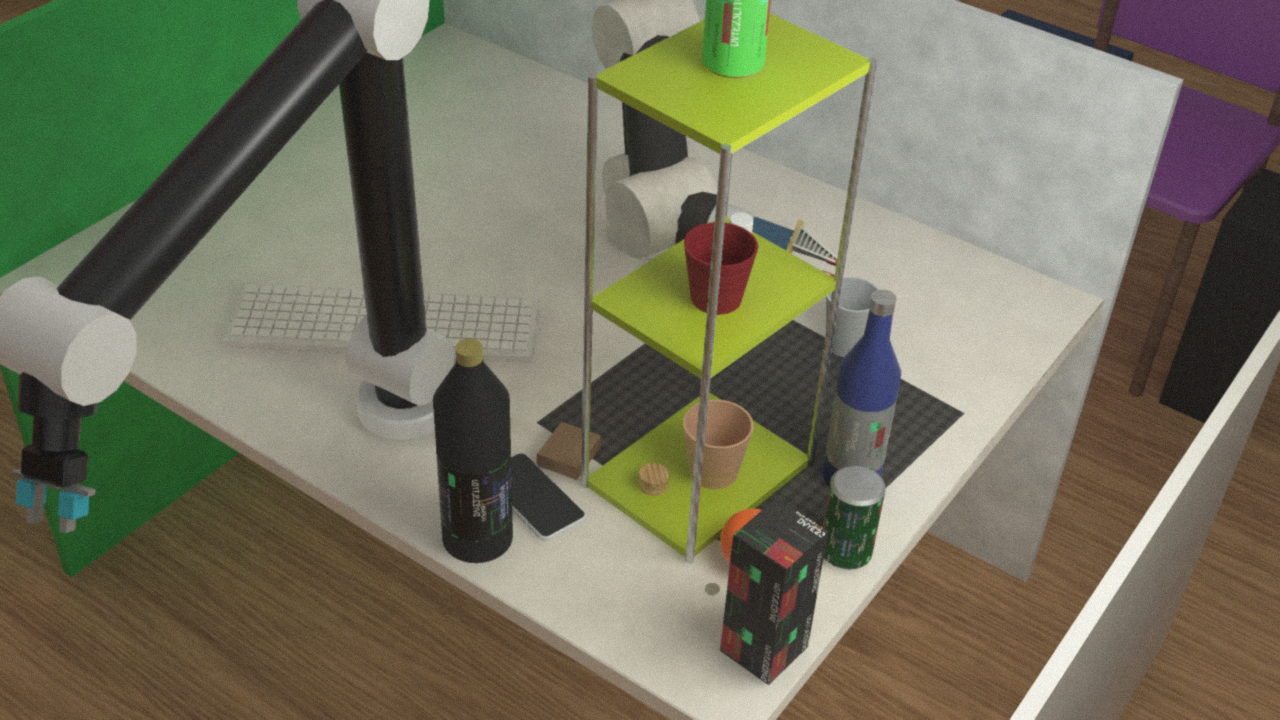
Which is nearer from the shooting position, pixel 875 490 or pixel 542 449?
pixel 875 490

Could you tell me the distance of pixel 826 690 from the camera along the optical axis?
8.385 ft

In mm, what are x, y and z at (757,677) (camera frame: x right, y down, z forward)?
(135, 365, 1780)

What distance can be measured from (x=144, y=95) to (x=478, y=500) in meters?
0.96

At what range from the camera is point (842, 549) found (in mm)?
1883

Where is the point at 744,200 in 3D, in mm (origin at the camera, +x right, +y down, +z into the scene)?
(168, -257, 2495)

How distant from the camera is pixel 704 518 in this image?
1.95 meters

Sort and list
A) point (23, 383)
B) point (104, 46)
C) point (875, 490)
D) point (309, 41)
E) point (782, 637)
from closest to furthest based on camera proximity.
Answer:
point (23, 383) < point (309, 41) < point (782, 637) < point (875, 490) < point (104, 46)

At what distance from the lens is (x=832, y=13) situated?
2.36 meters

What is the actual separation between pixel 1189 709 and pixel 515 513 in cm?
127.9

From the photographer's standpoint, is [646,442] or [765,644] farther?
[646,442]

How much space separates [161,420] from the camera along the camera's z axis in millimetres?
2698

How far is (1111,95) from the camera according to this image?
2149 mm

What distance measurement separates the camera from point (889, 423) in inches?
76.31

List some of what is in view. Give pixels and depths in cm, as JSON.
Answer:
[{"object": "cup", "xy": [850, 313], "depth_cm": 214.5}]

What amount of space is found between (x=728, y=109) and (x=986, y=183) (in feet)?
2.96

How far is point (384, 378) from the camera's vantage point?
6.549 feet

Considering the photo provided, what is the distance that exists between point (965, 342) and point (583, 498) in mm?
638
